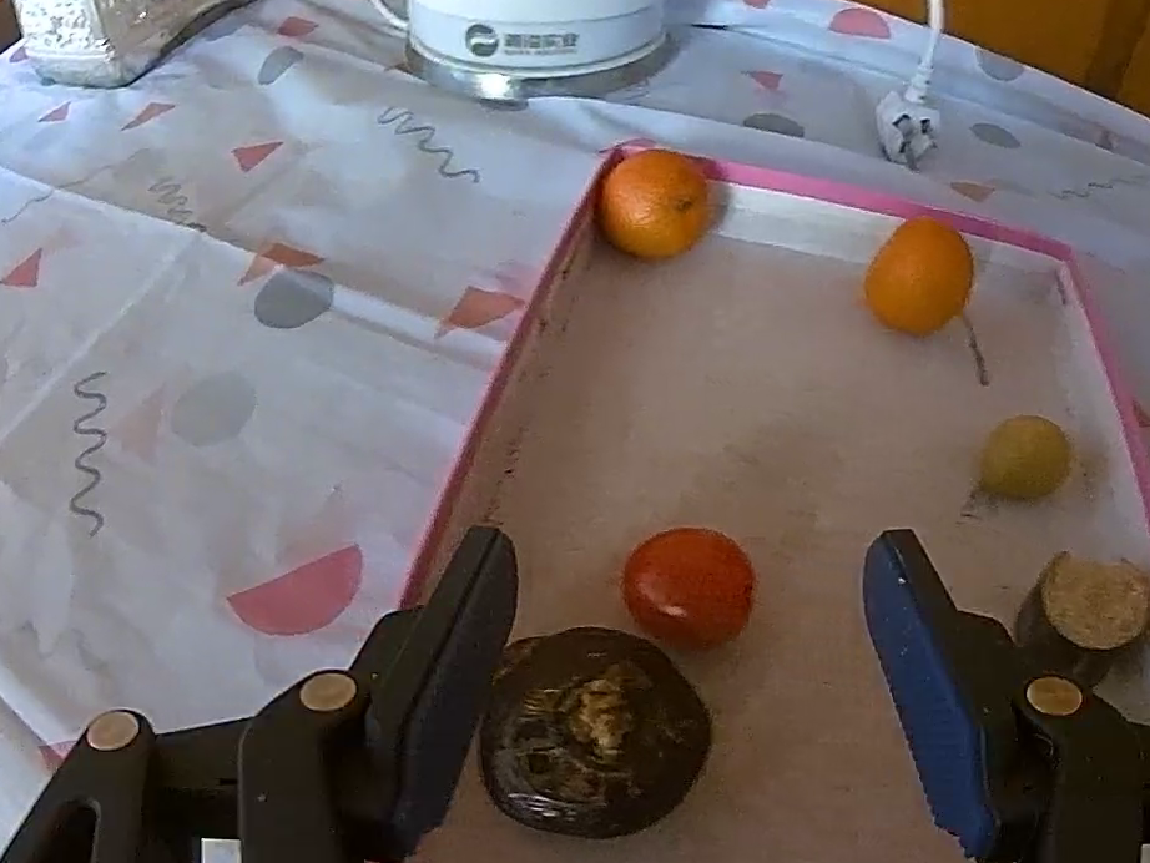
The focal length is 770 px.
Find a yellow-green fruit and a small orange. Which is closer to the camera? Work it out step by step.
Yellow-green fruit: pixel (1029, 458), depth ~ 21.0 cm
Small orange: pixel (918, 277), depth ~ 25.3 cm
Comparison: 21.0 < 25.3
Answer: yellow-green fruit
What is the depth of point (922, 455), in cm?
23.0
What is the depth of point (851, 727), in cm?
16.5
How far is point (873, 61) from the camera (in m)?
0.440
